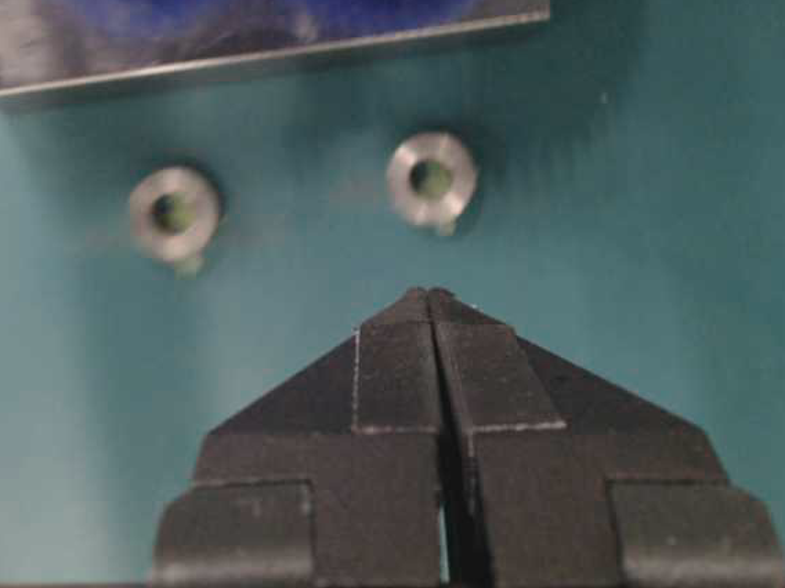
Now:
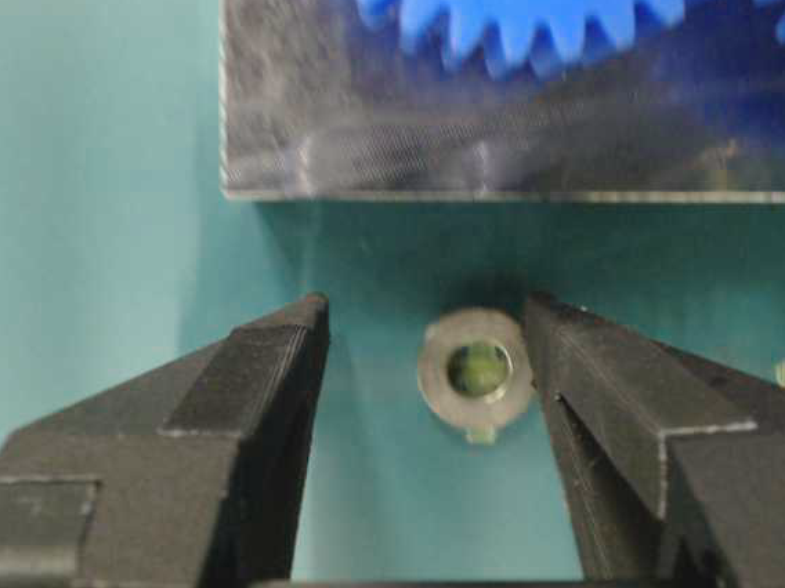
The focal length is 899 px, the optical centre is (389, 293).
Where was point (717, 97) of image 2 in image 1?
out of view
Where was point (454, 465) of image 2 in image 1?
[176, 290]
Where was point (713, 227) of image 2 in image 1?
[330, 91]
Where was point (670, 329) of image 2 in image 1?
[314, 168]
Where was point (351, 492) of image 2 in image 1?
[105, 320]
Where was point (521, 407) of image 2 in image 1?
[209, 235]
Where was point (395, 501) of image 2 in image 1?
[138, 323]
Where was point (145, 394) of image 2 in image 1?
on the gripper
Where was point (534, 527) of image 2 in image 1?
[243, 329]
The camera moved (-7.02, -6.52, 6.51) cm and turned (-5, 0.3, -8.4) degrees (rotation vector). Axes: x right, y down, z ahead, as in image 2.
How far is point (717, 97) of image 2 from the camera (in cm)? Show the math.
In image 1: out of view, so can't triangulate
Estimated depth ≈ 14.7 cm
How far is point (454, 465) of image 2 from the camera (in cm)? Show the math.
In image 1: (176, 290)
Lens distortion: small
With the camera's turn undone = (176, 290) rotated by (5, -0.3, 8.4) degrees = (178, 180)
Shift in y = 180 - 465 = -285 px
Pixels from centre = 180 - 293 = -113 px
Depth = (focal length · move down - pixels from centre · move ahead) / shift = (899 · (-6.52) - (-113) · 6.51) / (-285) = (-5861.48 - (-735.63)) / (-285) = -5125.85 / (-285) = 18.0 cm
